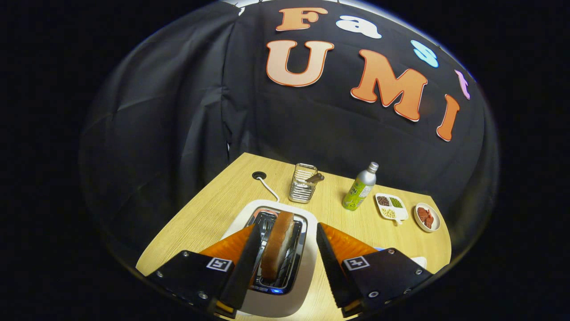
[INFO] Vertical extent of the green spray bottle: 190 mm
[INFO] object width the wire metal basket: 71 mm
